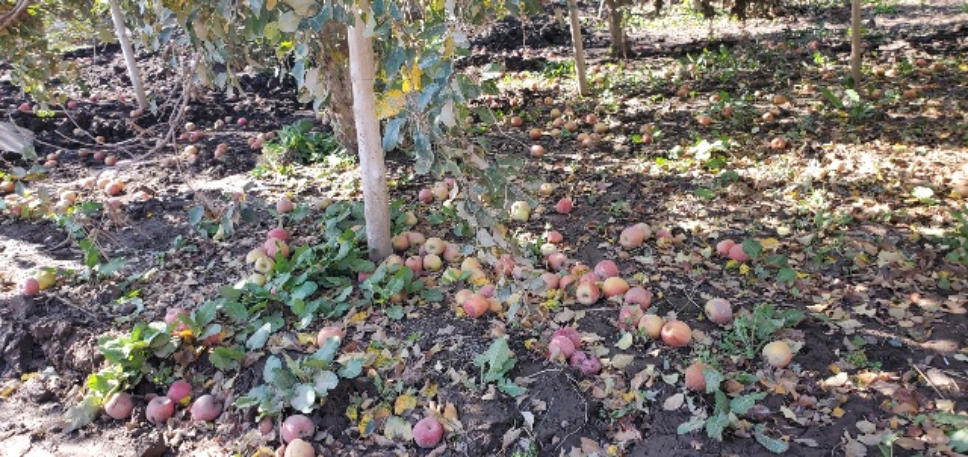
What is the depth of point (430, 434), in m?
2.33
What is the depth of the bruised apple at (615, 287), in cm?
306.2
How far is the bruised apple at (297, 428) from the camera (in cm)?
237.3
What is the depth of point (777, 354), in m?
2.57
